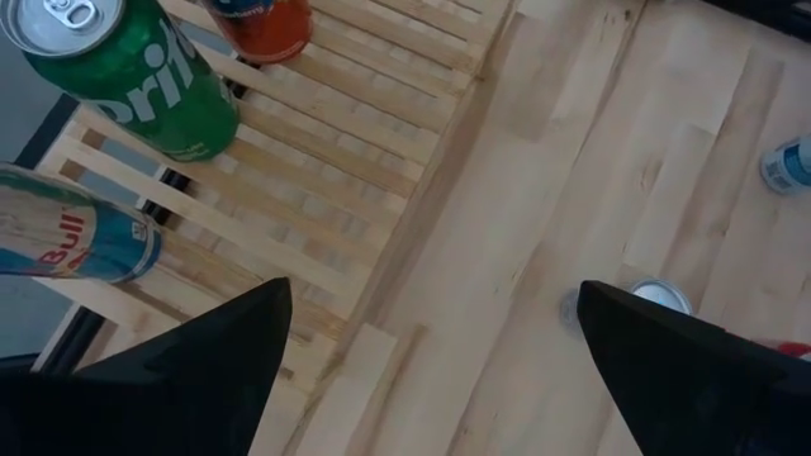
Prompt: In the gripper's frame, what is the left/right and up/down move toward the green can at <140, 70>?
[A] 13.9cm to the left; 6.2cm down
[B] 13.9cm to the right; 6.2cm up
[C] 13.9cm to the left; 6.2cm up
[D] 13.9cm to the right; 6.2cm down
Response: C

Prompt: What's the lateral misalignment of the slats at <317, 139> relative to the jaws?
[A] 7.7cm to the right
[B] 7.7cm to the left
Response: B

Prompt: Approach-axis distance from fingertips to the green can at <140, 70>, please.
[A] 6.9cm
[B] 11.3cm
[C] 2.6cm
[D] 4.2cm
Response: B

